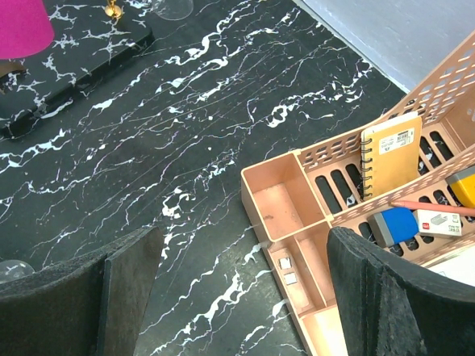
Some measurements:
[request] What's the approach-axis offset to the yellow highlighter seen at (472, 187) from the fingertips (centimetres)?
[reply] 18.4 centimetres.
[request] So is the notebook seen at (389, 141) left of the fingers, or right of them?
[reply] Right.
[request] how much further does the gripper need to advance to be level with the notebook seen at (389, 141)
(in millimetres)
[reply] 201 millimetres.
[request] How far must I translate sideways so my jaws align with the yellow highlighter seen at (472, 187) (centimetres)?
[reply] Right by 29.1 centimetres.
